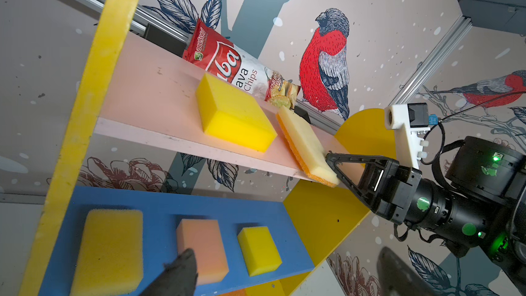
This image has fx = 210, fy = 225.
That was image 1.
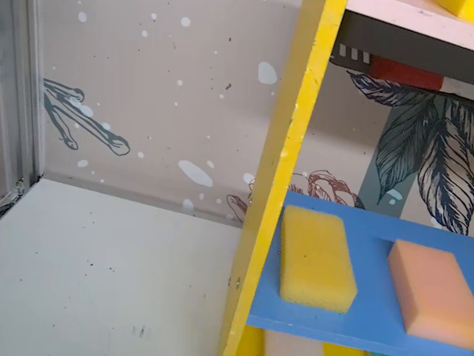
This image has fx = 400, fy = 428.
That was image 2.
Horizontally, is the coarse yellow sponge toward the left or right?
Right
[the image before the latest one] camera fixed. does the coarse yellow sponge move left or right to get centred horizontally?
Right
